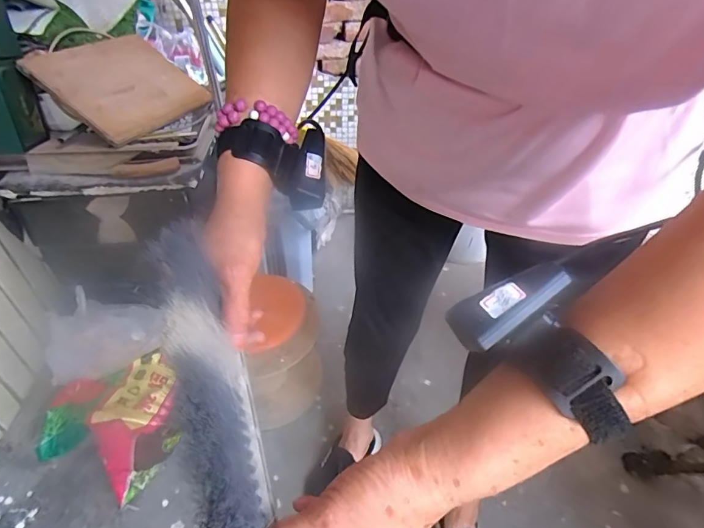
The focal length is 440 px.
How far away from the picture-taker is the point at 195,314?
263 mm

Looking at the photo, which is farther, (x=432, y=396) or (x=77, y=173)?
(x=432, y=396)

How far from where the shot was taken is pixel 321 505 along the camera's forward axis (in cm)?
24.8

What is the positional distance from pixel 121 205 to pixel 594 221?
0.92m

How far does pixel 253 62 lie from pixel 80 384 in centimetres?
99.3

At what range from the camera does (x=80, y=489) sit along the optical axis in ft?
3.24

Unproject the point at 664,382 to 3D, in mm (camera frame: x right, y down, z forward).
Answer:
(152, 58, 234)

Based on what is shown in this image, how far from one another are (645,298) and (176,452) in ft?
3.49

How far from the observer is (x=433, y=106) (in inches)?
16.24

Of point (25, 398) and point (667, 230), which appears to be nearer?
point (667, 230)

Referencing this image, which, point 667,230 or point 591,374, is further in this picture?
point 667,230

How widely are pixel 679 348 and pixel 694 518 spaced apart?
105.5 cm

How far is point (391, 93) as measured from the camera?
44.8 centimetres

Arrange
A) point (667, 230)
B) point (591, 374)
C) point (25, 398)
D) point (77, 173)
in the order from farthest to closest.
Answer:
point (25, 398)
point (77, 173)
point (667, 230)
point (591, 374)

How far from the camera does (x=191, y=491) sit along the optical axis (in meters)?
0.99

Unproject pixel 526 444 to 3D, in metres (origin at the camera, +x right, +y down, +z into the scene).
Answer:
(0.090, 0.095, 0.242)

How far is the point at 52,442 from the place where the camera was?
957mm

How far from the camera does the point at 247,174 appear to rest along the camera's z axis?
0.35 m

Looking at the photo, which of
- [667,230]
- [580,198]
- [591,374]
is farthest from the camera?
[580,198]

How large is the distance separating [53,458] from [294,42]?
112.1 cm

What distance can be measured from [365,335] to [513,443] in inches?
23.81

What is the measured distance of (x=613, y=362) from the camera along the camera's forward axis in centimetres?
23.9

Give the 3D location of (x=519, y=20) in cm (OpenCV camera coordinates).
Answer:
(9.1, -13.5, 25.6)
